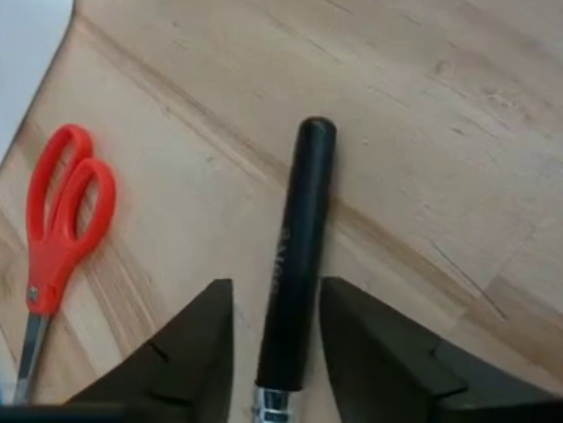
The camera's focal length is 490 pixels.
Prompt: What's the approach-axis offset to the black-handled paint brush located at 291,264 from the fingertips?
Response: 1.2 cm

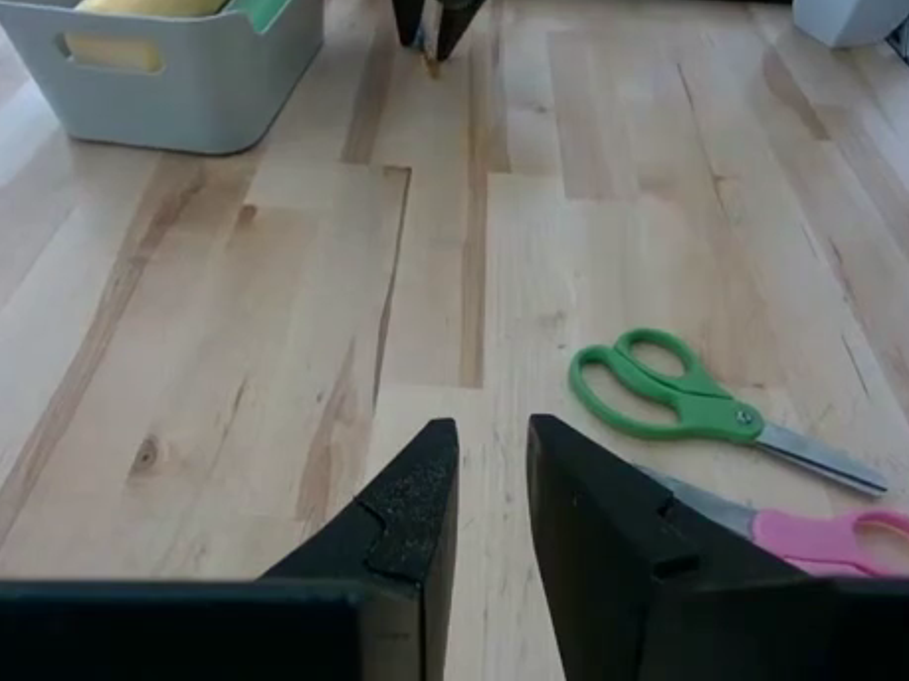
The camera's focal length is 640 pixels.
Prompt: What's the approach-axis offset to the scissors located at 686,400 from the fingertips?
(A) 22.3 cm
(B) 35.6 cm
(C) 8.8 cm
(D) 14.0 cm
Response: D

